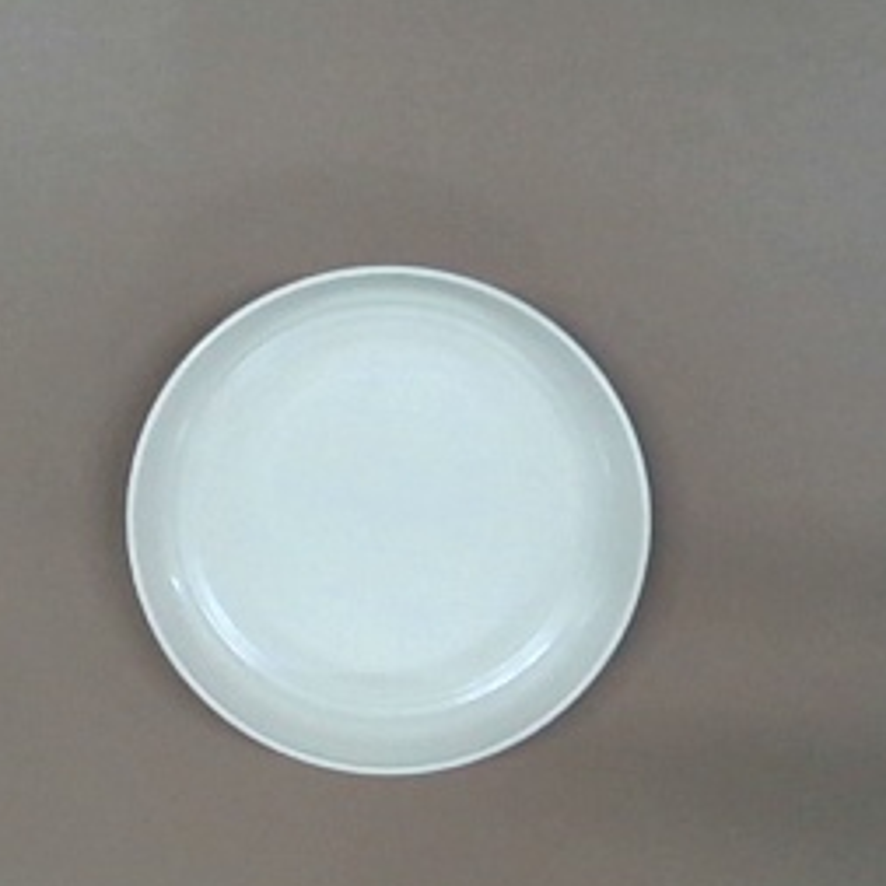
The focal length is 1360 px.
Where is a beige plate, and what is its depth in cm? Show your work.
Position in the image: (386, 520)
Edge pixels: (127, 521), (653, 521)
Size in pixels = 653 - 127 = 526 px
Actual size: about 20.0 cm
Distance from the camera = focal length * actual size / size in pixels = 1360 * 20.0 / 526 = 51.7 cm
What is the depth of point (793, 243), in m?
0.506
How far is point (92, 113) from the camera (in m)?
0.503
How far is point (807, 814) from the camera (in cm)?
56.1
